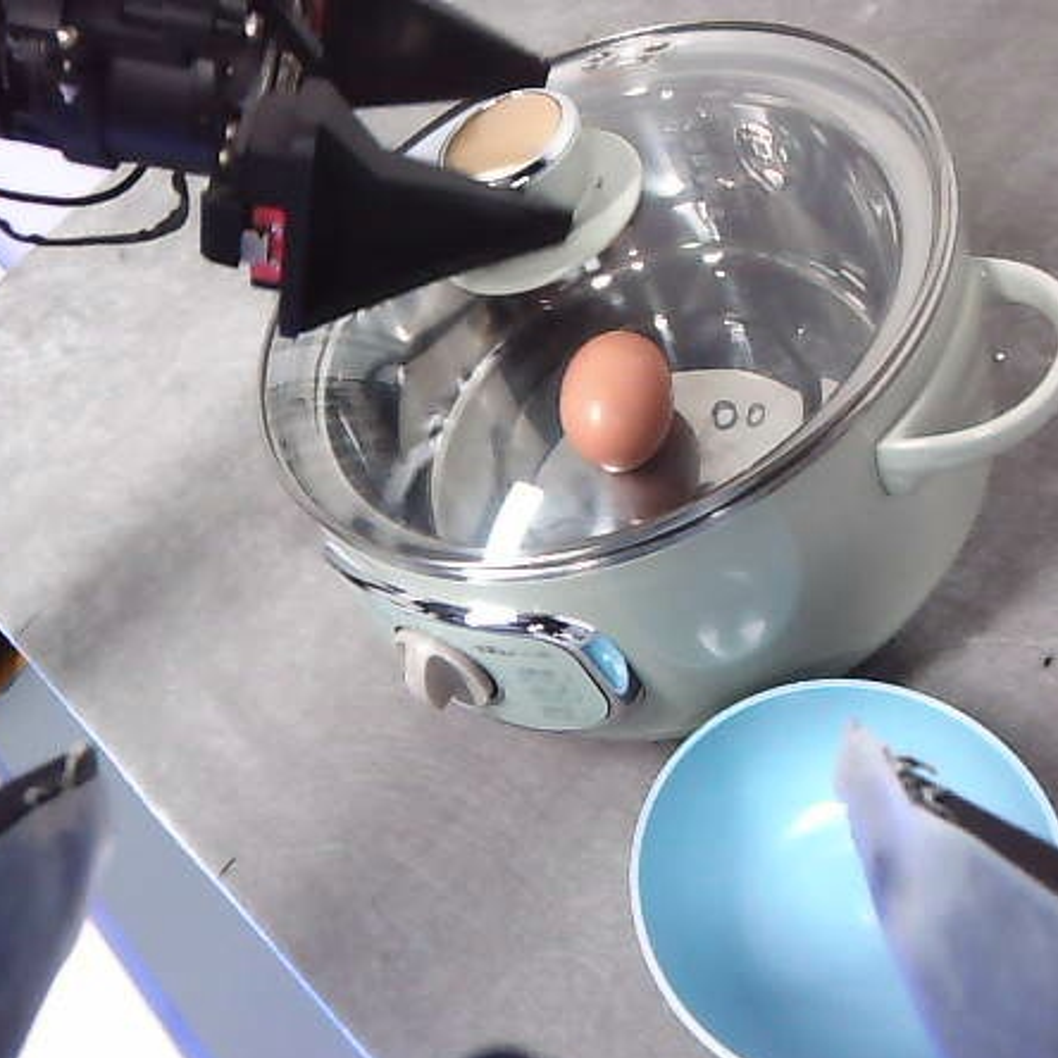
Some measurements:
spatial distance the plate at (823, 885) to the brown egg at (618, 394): 179 millimeters
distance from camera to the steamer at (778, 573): 311 millimeters
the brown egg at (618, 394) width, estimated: 41 millimeters
